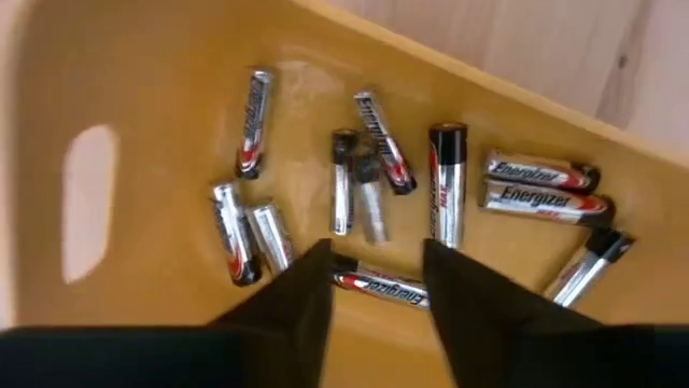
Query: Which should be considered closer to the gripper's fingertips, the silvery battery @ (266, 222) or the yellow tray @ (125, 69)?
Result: the silvery battery
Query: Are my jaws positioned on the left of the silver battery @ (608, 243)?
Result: yes
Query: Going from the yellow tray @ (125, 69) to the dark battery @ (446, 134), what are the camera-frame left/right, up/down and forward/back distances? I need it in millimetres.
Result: 93mm to the right, 12mm down and 30mm forward
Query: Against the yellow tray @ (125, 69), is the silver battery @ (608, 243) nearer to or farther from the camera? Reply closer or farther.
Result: farther
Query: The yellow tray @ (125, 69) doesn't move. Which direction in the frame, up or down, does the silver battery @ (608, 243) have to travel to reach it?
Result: up
